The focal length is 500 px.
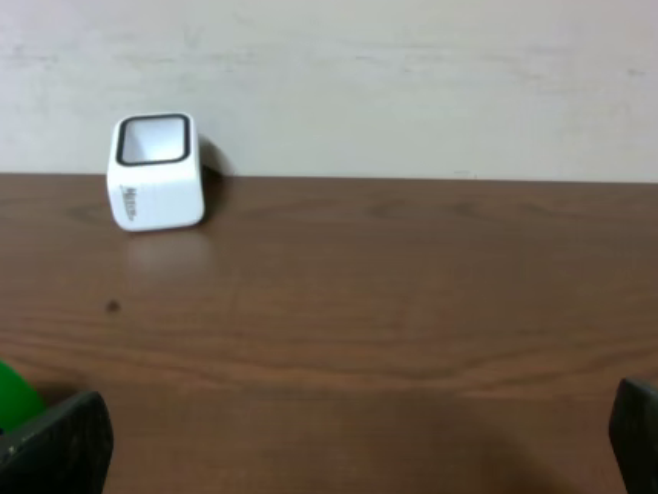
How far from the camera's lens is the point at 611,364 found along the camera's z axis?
326 millimetres

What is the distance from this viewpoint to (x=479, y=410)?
0.299 metres

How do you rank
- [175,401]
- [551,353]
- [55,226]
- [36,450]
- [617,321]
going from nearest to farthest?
[36,450] → [175,401] → [551,353] → [617,321] → [55,226]

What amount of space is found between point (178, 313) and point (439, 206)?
290 millimetres

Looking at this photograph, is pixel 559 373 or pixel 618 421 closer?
pixel 618 421

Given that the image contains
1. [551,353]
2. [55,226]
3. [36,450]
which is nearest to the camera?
[36,450]

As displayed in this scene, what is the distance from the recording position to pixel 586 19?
0.481 metres

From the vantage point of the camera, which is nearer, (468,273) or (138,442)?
(138,442)

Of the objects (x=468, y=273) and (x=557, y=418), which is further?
(x=468, y=273)

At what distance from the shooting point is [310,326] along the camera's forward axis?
37.3 centimetres

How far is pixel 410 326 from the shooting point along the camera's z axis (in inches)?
14.51

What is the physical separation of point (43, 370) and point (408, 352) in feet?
0.817

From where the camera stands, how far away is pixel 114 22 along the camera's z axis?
0.540 m

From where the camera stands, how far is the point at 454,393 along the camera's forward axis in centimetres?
31.2

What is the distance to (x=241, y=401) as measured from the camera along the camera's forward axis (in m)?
0.314

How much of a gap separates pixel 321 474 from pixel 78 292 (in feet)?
0.880

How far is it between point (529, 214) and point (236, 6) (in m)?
0.372

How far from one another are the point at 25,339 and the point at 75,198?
24.5cm

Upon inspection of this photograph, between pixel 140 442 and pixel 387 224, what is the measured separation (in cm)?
30.2

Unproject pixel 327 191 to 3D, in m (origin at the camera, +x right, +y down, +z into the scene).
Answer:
(-0.001, -0.064, 0.571)

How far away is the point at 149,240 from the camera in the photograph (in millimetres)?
490

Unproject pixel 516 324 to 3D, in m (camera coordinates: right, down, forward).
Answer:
(0.140, 0.058, 0.366)

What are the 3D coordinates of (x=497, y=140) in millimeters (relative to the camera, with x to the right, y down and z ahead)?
(191, -120, 553)
